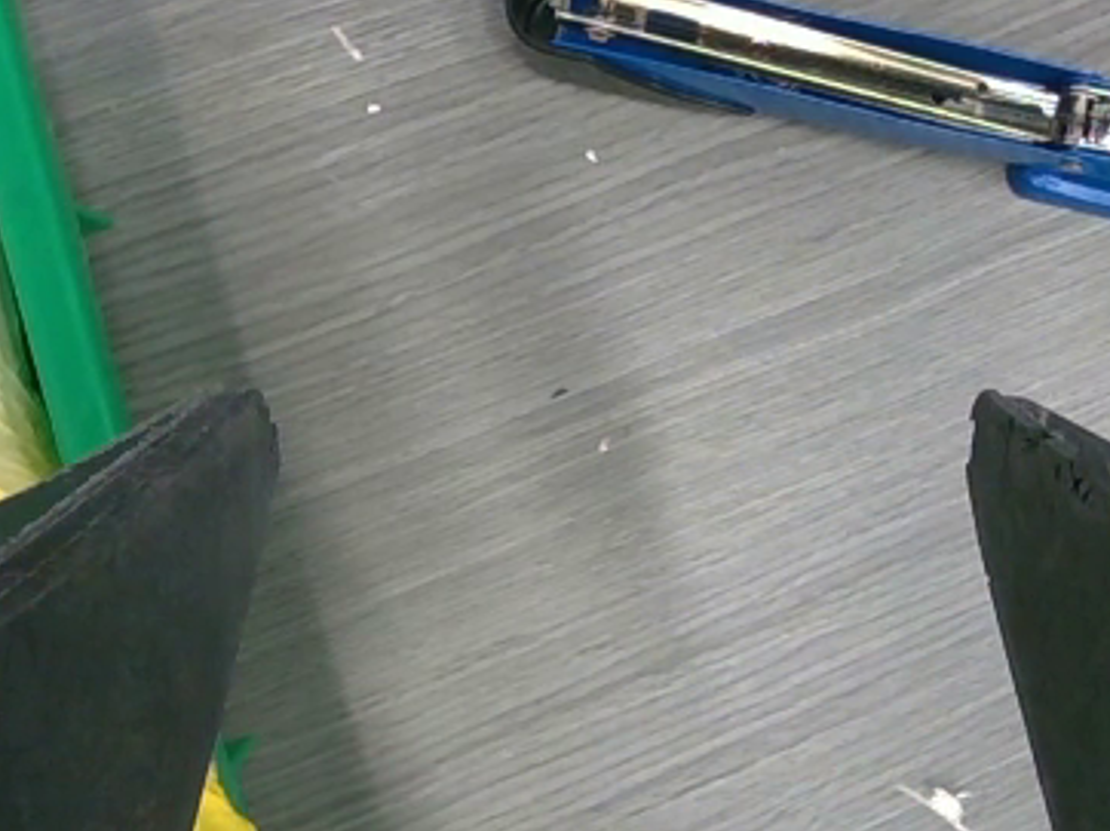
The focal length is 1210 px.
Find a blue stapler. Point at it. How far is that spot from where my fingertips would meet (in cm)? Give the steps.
Where the fingertips would meet: pixel (616, 421), depth ~ 14.9 cm
Blue stapler: pixel (1102, 145), depth ~ 29.7 cm
Forward = object depth - fingertip depth = 29.7 - 14.9 = 14.8 cm
Right of the fingertips ~ 11.7 cm
Down from the fingertips ~ -5.0 cm
Distance = sqrt(forward**2 + right**2 + down**2) = sqrt(14.8**2 + 11.7**2 + (-5.0)**2) = 19.5 cm
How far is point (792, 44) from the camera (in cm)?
29.0
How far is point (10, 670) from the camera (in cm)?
8.6
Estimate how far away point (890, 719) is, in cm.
30.2
